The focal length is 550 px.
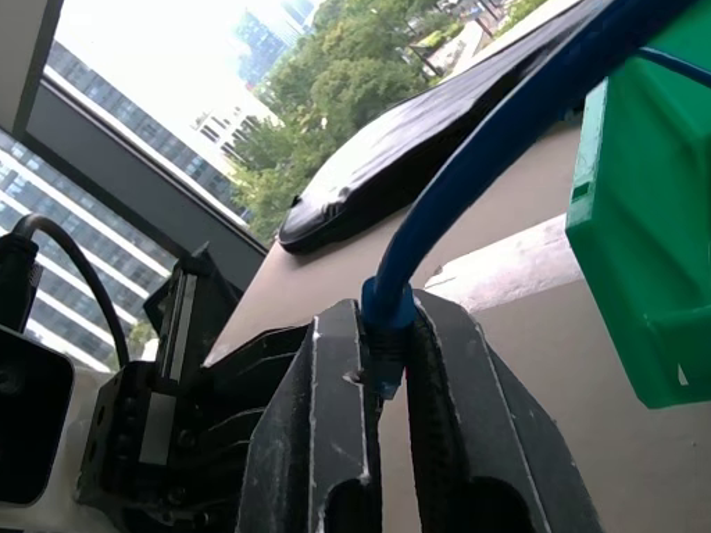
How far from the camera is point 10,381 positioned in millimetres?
149

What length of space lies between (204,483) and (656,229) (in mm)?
176

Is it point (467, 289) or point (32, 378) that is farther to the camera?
point (467, 289)

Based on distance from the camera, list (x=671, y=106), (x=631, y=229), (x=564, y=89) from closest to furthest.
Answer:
(x=564, y=89) → (x=631, y=229) → (x=671, y=106)

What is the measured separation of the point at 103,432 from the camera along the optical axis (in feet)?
0.527

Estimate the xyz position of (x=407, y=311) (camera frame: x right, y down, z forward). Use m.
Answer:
(0.008, 0.007, 0.087)

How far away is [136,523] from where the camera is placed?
0.162 m

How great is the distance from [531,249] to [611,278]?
0.515ft

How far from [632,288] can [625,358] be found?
22 mm

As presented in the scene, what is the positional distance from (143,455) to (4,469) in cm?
3.6

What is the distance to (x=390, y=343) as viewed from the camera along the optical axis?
89 mm

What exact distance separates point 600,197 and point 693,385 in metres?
0.063

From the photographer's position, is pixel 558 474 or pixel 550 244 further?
pixel 550 244

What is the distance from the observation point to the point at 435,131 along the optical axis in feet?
1.653

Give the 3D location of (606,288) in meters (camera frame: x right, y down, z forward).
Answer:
(0.078, 0.007, 0.175)

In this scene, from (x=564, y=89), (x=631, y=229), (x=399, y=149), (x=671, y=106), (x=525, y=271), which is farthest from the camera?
(x=399, y=149)

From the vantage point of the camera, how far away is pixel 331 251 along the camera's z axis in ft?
1.948

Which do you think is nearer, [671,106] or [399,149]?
[671,106]

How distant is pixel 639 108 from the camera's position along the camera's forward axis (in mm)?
237

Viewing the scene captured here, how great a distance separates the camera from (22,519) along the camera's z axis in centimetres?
15.1

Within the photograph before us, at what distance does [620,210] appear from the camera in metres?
0.188

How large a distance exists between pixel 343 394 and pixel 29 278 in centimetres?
13.9

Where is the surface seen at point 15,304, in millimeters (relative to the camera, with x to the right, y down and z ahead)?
(-102, 12, 159)
